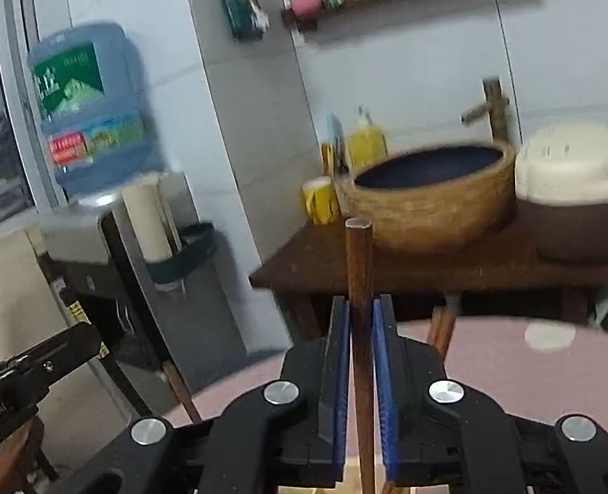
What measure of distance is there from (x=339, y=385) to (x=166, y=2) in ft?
3.283

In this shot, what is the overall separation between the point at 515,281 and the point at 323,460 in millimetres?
700

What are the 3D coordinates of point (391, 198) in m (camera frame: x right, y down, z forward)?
(0.158, -0.088, 0.761)

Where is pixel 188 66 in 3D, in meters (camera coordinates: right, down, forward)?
(-0.270, -0.396, 0.881)

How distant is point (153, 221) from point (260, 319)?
0.422 meters

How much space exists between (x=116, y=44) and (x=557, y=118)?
1095 mm

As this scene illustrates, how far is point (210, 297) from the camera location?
1.105 meters

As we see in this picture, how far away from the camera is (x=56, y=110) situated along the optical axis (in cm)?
80.8

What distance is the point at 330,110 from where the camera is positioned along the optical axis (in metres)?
1.196

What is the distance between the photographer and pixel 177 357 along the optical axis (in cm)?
99.4

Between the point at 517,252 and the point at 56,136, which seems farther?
the point at 56,136

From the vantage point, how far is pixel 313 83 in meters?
1.183

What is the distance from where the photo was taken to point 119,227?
0.857 meters

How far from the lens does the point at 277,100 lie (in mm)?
1093

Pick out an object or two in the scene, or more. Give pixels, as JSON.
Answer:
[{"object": "brown chopstick", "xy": [359, 265]}]

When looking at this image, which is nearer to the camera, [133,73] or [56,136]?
[56,136]

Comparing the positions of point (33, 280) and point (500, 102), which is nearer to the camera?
point (500, 102)

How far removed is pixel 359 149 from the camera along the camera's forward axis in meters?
1.128
